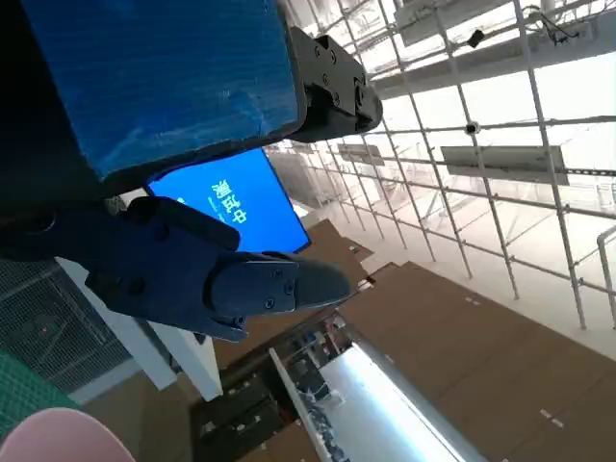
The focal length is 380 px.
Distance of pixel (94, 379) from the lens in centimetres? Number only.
104.7
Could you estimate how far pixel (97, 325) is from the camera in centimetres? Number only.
107.0
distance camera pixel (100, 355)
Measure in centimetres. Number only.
108.3
